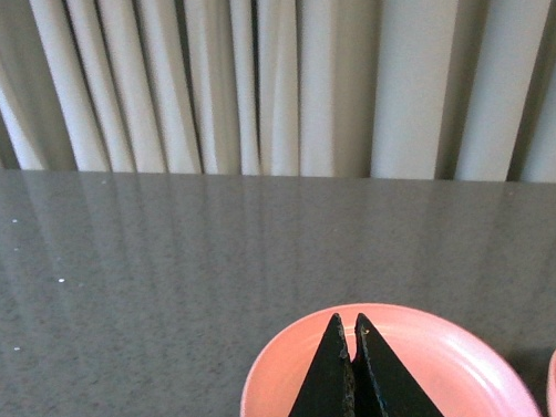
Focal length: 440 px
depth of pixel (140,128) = 64.7 cm
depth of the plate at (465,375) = 31.5 cm
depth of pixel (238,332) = 38.0 cm
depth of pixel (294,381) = 31.9 cm
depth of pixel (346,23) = 56.7 cm
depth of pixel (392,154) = 64.8 cm
